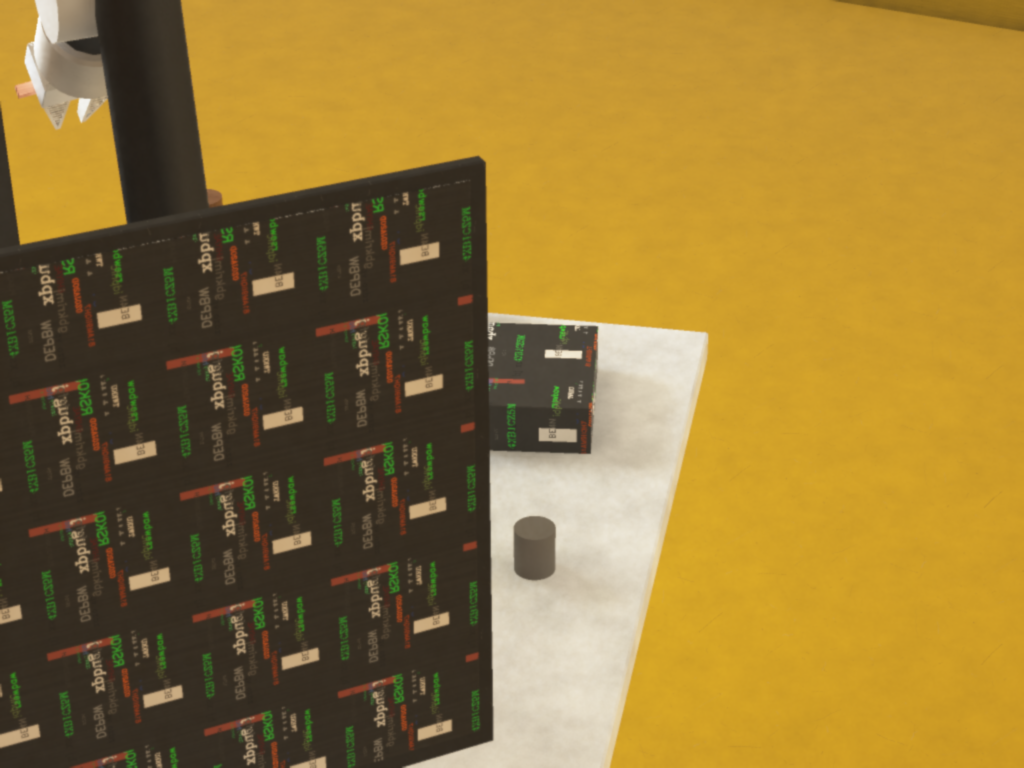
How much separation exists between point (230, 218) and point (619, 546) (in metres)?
0.721

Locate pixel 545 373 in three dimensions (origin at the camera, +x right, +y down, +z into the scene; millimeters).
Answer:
(29, -9, 1840)

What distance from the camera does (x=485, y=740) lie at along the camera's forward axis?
1283mm

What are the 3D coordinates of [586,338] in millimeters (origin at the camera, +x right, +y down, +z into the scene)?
(66, -40, 1891)

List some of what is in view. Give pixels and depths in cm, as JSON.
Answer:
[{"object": "cylinder", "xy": [534, 548], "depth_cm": 164.4}]

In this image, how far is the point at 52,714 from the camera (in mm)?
1141

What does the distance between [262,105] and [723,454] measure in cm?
146.1

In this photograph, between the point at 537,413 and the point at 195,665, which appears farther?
the point at 537,413

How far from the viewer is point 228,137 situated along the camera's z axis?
3.972 meters

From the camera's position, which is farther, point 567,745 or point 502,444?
point 502,444

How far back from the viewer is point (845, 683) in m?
2.595

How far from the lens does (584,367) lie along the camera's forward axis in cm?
184.8

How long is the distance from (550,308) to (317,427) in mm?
2290

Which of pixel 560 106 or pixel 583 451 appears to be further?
pixel 560 106

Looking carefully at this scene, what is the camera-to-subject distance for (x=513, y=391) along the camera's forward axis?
5.953 feet

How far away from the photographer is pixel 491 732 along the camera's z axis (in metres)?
1.282

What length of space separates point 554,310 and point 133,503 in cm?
232.1

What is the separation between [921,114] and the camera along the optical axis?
4.043m
